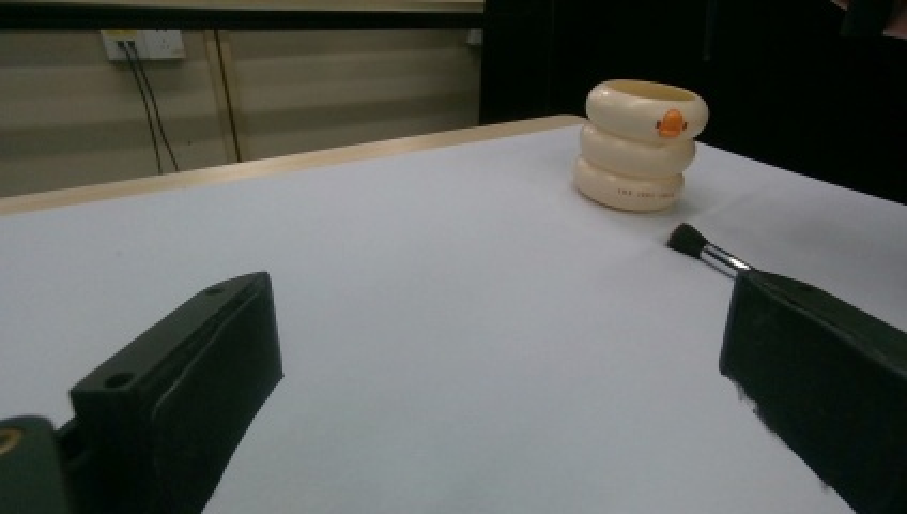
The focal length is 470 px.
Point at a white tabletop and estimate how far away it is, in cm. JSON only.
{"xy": [428, 279], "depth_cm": 30.9}
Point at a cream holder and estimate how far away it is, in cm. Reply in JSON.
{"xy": [640, 146], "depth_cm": 38.6}
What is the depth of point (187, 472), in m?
0.063
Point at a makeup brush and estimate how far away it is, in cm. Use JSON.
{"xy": [706, 251], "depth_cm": 35.0}
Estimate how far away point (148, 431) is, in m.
0.056
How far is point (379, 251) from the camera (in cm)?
33.4
